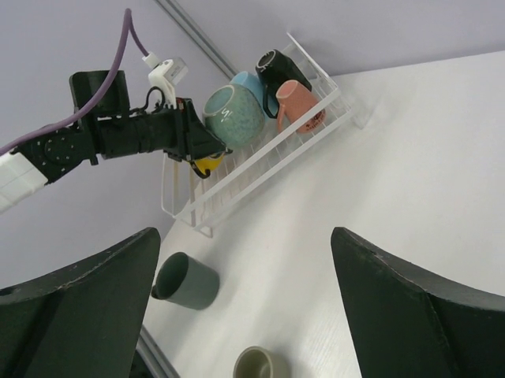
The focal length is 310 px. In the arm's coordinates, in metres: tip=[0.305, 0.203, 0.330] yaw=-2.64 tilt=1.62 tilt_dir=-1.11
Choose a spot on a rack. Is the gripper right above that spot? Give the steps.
Rack: pixel (256, 157)
Where the gripper would land: (423, 369)
Error right in the picture ≈ -0.136 m
Error up in the picture ≈ 0.348 m
Picture right, in the arm's axes = (cos(yaw), sin(yaw)) = (cos(-2.64), sin(-2.64)) = (-0.877, -0.481)
Picture up, in the arm's axes = (-sin(yaw), cos(yaw)) = (0.481, -0.877)
Move = error right · picture right + error up · picture up = -0.136 · (-0.877, -0.481) + 0.348 · (0.481, -0.877) = (0.287, -0.240) m
Target = tip + move = (0.305, 0.203) + (0.287, -0.240) = (0.592, -0.037) m
Length of the move = √(0.287² + (-0.240)²) = 0.374 m
Lined up (within 0.02 m)? 0.374 ≥ 0.02, so no
